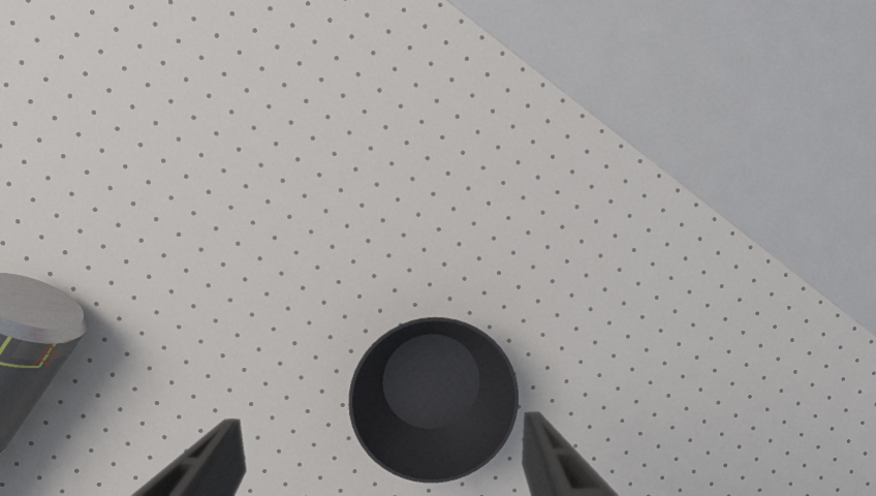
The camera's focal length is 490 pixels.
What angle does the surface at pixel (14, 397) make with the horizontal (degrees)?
64
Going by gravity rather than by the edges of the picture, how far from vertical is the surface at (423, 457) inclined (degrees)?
27
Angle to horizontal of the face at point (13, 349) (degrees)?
38
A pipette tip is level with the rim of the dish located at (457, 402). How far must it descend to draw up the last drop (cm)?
2.7
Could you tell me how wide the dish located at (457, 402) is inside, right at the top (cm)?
8.1
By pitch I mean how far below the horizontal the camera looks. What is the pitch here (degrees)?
84
